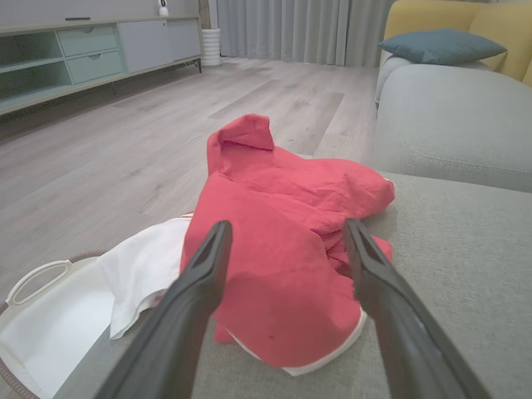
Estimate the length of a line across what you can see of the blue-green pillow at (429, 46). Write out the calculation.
True size ≈ 62.8 cm
Opposite edges: (380, 46), (502, 46)
Apparent size = 502 - 380 = 122 px
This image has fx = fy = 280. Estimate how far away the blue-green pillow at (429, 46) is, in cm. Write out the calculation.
Depth = focal length * true size / apparent size = 280 * 62.8 / 122 = 144.1 cm
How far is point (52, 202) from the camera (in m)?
0.97
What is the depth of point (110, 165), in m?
1.20
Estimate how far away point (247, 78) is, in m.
2.68
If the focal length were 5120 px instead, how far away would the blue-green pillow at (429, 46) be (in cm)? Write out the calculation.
Depth = focal length * true size / apparent size = 5120 * 62.8 / 122 = 2635.5 cm
